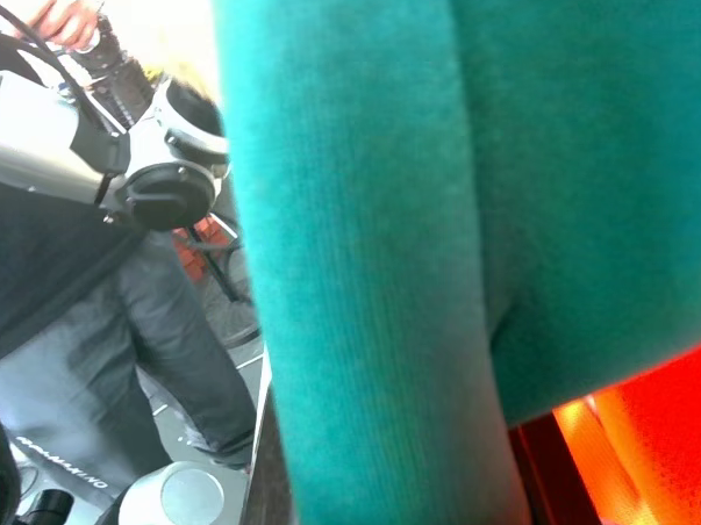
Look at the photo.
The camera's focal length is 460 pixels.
Operator: Of point x=284, y=469 and point x=197, y=122, which lies nearer to the camera?
Robot: point x=284, y=469
Operator: What depth would a depth sensor at the camera report for point x=66, y=451 (cm)? Roughly is fine.
Robot: about 62 cm
Operator: What's the z-distance of point x=466, y=195 from the camera (cm)? Roughly is fine.
Robot: about 6 cm
Operator: What depth would a depth sensor at the camera report for point x=113, y=315 (cm)? Roughly is fine.
Robot: about 62 cm
Operator: Find the depth of point x=114, y=517. Answer in cm. Roughly is fine.
Robot: about 36 cm
Operator: Distance from point x=66, y=451 to point x=284, y=469 (cm)? Roughly is fine.
Robot: about 71 cm
Operator: I want to know how far point x=158, y=177 is from the camera. Answer in cm. Roughly is fine.
Robot: about 31 cm
Operator: What's the as-the-crow-flies distance from point x=114, y=517 to point x=113, y=315 (cm)? Roughly is fine.
Robot: about 31 cm
